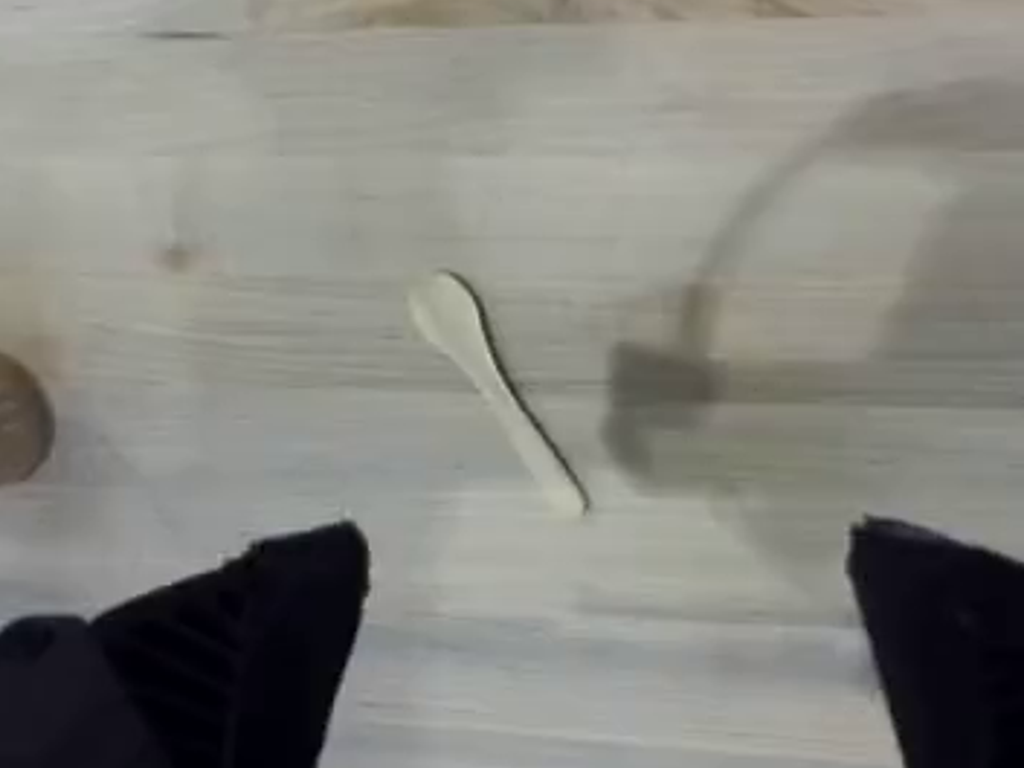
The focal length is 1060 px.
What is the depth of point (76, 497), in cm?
46.1
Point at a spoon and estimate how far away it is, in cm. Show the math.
Location: (497, 392)
Edges: (422, 281), (587, 501)
Size in pixels = sqrt((587 - 422)^2 + (501 - 281)^2) = 275 px
Physical size: about 10.8 cm
Distance from the camera = focal length * physical size / size in pixels = 1060 * 10.8 / 275 = 41.6 cm
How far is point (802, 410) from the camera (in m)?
0.402
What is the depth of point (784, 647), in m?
0.424
